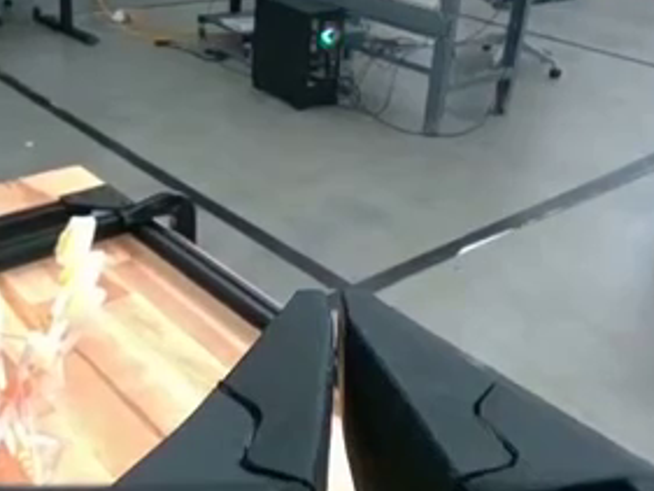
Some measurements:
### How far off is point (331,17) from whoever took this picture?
11.7 ft

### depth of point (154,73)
13.4 ft

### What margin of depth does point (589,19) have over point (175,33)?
2.4 ft

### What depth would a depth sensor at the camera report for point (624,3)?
19.3 ft

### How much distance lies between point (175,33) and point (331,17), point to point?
5.4 ft

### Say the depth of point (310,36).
11.5 ft

